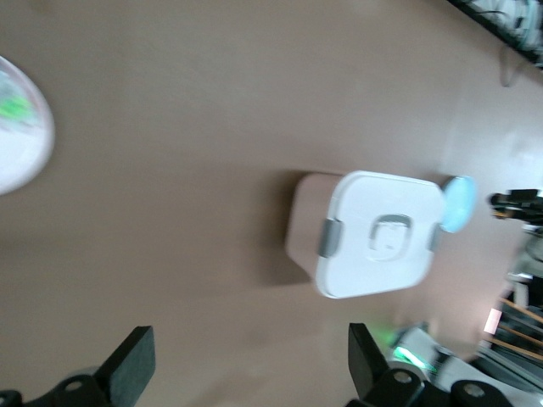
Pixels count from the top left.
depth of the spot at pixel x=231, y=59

Roughly 54 cm

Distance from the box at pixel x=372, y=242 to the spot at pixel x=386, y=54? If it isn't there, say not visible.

Roughly 42 cm

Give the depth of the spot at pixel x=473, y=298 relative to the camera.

Roughly 133 cm

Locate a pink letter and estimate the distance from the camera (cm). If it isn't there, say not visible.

not visible

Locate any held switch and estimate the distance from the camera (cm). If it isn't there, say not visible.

not visible

